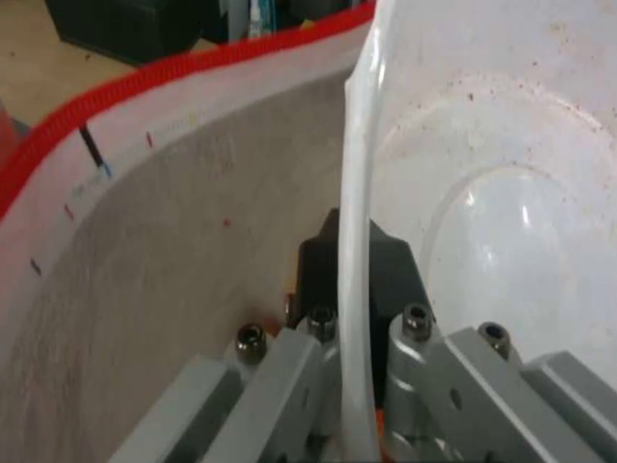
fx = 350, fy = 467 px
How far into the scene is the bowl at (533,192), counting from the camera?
17.9 cm
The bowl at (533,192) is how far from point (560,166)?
1.7 cm
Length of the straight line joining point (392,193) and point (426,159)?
2.3 cm
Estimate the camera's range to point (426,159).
18.0 cm
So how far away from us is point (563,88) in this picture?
17.5 cm
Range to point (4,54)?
56.7 cm
